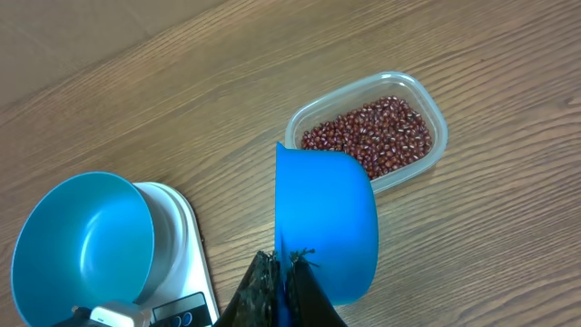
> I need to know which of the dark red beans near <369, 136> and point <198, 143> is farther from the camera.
Point <198, 143>
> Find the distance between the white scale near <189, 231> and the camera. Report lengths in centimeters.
37 centimeters
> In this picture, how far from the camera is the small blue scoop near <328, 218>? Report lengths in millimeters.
95 millimeters
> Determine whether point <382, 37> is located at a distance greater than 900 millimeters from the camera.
No
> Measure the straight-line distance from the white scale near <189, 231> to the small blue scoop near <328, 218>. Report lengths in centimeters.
31 centimeters
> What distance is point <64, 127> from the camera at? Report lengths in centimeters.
48 centimeters
